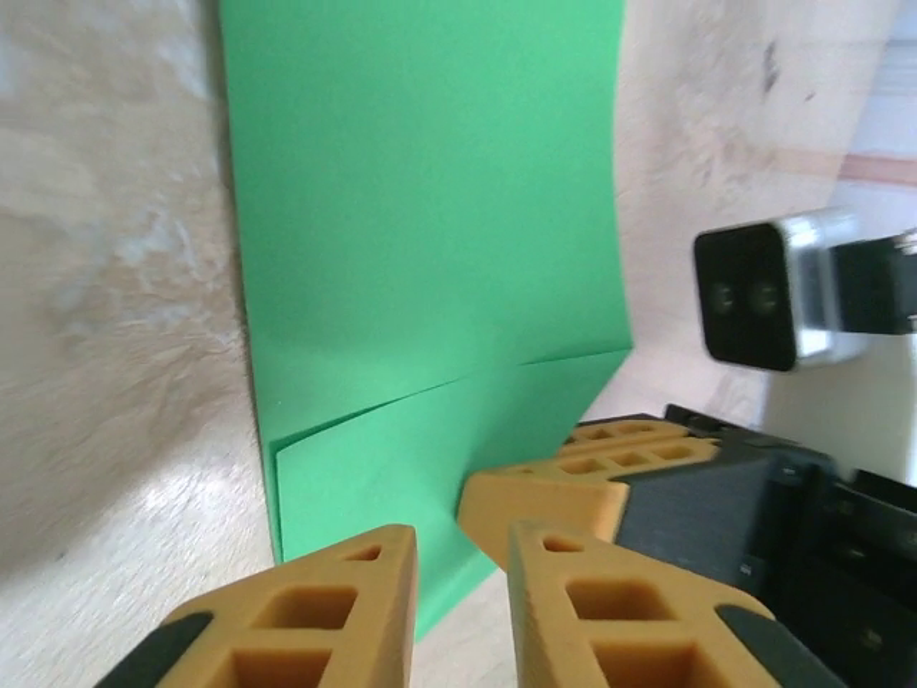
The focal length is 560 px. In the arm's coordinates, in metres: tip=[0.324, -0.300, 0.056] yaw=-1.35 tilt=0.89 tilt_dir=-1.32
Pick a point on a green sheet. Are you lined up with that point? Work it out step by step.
Green sheet: pixel (421, 142)
Going straight down, the gripper lands at: (314, 456)
Error right in the picture ≈ 0.033 m
Error up in the picture ≈ 0.059 m
Picture right, in the arm's axes = (cos(yaw), sin(yaw)) = (cos(-1.35), sin(-1.35)) = (0.219, -0.976)
Picture up, in the arm's axes = (-sin(yaw), cos(yaw)) = (0.976, 0.219)
Move = error right × picture right + error up × picture up = 0.033 × (0.219, -0.976) + 0.059 × (0.976, 0.219) = (0.065, -0.019) m
New position = tip + move = (0.324, -0.300) + (0.065, -0.019) = (0.389, -0.319) m
Length of the move = √(0.065² + (-0.019)²) = 0.068 m
Lined up (within 0.02 m)? 0.068 ≥ 0.02, so no
